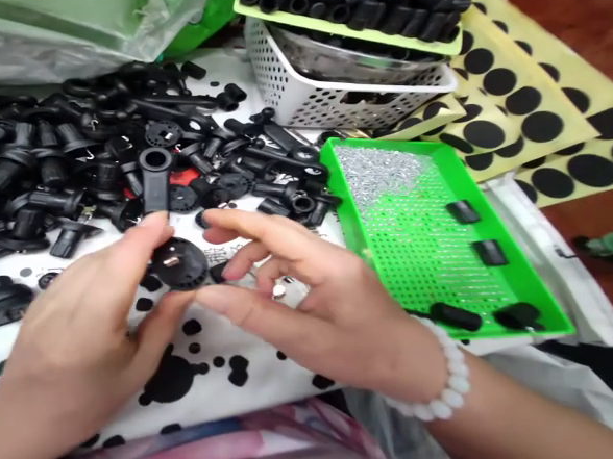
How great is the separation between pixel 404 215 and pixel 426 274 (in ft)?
0.245

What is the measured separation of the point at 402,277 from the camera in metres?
0.335

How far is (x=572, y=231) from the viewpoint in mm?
375

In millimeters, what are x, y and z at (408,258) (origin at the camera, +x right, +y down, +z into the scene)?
(87, 32, 345)

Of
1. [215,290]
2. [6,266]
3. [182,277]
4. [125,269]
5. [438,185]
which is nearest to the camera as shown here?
[125,269]

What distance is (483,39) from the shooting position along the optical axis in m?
0.361

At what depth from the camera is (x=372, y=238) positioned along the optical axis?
0.341 metres

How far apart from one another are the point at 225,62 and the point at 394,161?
11.18 inches

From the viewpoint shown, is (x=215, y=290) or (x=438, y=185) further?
(x=438, y=185)

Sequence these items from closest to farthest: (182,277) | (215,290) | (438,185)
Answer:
1. (215,290)
2. (182,277)
3. (438,185)

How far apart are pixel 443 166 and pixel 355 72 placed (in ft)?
0.575

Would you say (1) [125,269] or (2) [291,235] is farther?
(2) [291,235]

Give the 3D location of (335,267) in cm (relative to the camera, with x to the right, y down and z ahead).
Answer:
(1.1, 2.2, 16.2)

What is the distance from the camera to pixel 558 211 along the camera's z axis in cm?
38.2

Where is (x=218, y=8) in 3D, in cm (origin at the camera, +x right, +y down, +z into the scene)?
(-9.6, -34.6, 31.8)

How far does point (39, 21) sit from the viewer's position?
215 millimetres

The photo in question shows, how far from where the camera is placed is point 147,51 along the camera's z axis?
0.877 ft

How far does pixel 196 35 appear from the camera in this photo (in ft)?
1.072

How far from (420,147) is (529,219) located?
138 mm

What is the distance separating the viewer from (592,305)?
1.229 ft

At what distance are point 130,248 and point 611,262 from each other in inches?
15.37

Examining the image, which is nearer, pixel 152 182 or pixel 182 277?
pixel 182 277

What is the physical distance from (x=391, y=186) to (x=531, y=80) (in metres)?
0.174
